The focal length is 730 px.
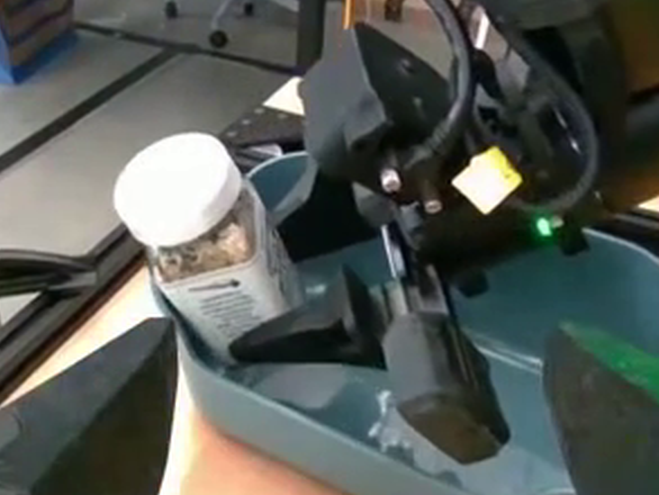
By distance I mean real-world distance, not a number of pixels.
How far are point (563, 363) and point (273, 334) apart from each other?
0.198 meters

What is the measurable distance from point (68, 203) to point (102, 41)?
111.6 cm

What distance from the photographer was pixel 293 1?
2.817m

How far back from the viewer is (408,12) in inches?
114.35

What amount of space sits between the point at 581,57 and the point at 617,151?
0.042 m

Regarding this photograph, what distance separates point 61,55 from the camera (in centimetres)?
264.6

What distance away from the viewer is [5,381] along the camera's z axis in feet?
1.126

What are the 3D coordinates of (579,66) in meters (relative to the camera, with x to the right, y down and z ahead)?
(0.073, -0.053, 0.217)

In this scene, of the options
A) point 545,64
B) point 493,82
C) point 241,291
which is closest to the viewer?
point 545,64

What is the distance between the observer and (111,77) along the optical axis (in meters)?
2.499

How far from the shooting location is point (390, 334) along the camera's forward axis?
0.241m

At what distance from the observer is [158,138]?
218.0 centimetres

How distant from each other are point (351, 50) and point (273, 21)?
2881 millimetres

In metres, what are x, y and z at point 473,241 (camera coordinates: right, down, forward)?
(0.052, -0.002, 0.269)

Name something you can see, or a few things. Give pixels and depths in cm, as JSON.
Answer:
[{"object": "white-lidded seasoning jar", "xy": [203, 241], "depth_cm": 25.2}]

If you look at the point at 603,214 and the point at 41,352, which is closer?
the point at 603,214

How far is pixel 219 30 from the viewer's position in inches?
108.37

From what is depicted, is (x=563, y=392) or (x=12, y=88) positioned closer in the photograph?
(x=563, y=392)
